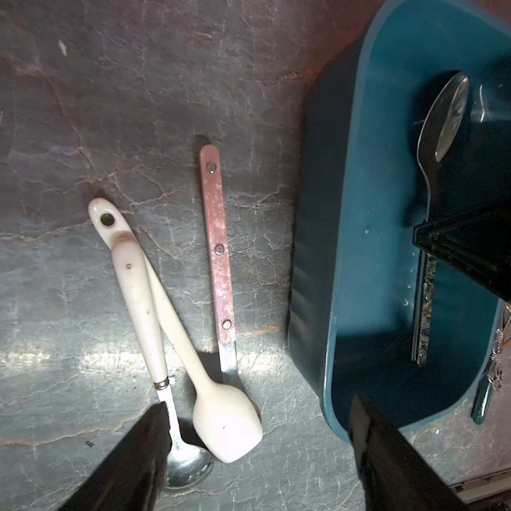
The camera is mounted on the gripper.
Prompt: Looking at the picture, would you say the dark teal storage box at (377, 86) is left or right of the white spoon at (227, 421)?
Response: right

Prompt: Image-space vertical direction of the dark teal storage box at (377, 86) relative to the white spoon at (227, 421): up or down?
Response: up

